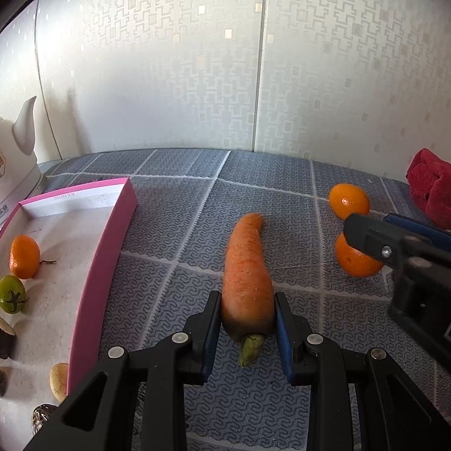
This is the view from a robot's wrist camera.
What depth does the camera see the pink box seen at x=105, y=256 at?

0.124 m

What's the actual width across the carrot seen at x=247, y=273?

0.027 m

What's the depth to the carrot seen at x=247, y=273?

0.114 m

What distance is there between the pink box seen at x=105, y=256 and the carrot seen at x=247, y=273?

0.098 m

